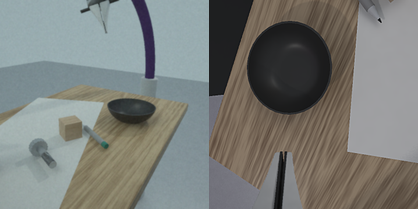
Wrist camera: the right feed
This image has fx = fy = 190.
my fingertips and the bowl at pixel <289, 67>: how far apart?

About 27.7 cm.

